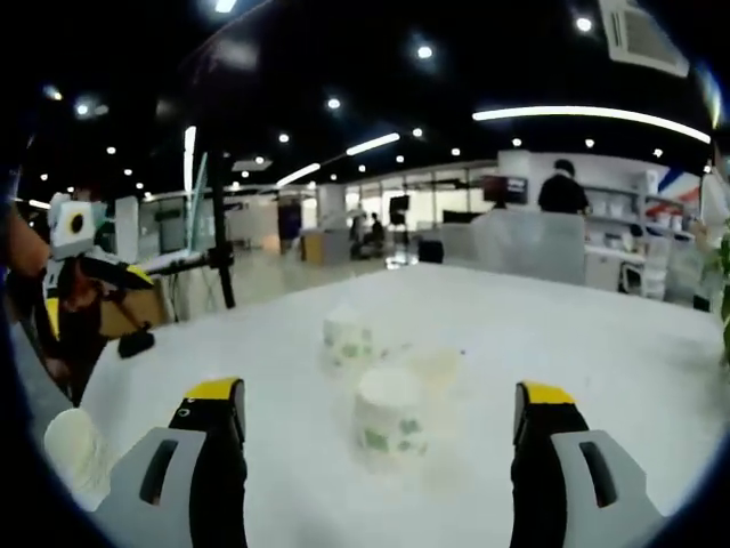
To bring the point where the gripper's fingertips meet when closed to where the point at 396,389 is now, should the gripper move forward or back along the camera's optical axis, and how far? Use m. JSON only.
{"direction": "forward", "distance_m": 0.026}

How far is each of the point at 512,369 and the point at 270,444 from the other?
1.007 feet

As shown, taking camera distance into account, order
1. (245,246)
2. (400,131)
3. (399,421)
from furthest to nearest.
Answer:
(245,246) > (400,131) > (399,421)

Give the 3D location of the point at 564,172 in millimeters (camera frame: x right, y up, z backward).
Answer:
(1722, 964, -1571)

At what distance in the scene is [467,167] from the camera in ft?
16.183

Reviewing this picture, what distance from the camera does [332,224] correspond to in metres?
5.579

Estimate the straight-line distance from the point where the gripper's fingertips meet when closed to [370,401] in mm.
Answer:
34

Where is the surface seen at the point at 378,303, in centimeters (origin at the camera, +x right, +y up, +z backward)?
(0.3, -6.1, -58.1)

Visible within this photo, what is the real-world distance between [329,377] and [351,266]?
4.719 m

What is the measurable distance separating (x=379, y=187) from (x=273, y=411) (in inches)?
229.55

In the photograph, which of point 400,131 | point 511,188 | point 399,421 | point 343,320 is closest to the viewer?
point 399,421

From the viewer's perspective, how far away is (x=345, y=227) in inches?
219.15

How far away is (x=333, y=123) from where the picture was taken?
3456mm

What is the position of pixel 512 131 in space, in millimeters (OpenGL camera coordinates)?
(2572, 2763, -3433)

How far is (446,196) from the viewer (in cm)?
533.7

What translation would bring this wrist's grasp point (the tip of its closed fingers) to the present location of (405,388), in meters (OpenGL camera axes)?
(0.009, -0.022, -0.028)

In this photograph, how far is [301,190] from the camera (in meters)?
5.482

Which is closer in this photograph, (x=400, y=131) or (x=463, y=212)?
(x=400, y=131)

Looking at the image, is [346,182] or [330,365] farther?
[346,182]

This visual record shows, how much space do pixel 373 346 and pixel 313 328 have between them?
19.7 centimetres

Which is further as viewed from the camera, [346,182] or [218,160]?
[346,182]

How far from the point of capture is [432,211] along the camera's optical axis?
5568 mm

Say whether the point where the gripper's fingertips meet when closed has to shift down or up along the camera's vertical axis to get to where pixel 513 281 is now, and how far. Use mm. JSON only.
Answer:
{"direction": "up", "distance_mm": 43}

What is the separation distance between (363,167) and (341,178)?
605mm

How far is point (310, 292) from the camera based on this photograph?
2.208ft

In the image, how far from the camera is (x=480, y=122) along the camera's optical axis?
329.1 cm

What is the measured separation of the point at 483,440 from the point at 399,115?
4.180 meters
